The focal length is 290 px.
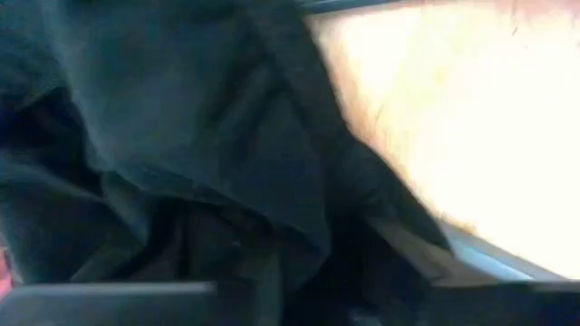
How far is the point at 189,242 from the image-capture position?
10.4 cm

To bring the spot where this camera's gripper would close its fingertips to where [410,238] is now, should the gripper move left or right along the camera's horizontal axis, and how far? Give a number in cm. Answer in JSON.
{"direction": "right", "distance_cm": 2.1}

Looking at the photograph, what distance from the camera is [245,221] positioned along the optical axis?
0.336 ft

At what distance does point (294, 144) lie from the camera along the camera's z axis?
0.101 metres

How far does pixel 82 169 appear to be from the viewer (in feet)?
0.363

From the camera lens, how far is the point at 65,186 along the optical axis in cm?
10.7

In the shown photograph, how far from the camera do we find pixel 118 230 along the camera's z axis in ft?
0.351

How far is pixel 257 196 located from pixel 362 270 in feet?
0.138

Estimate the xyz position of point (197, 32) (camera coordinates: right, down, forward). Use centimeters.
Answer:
(-3.2, -4.5, 9.7)

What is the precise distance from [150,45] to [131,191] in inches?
1.99

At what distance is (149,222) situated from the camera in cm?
10.2

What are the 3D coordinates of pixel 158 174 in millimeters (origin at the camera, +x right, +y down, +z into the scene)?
(-46, 3, 100)

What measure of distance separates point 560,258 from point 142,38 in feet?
0.573

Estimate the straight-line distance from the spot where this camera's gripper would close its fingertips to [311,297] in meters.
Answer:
0.028

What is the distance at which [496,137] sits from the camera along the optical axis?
0.103 m

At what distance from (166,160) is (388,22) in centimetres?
8.7

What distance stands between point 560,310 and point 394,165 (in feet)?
0.276

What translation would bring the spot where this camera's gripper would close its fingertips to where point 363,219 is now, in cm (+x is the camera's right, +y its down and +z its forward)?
(1.3, -0.2, -1.4)

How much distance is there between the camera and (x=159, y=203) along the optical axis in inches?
4.10

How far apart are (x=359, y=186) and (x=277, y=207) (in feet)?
0.098

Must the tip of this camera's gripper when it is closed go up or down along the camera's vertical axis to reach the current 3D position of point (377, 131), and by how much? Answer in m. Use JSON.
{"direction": "up", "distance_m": 0.032}

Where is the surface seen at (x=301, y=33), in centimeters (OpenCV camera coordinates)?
(0.3, -4.6, 10.1)
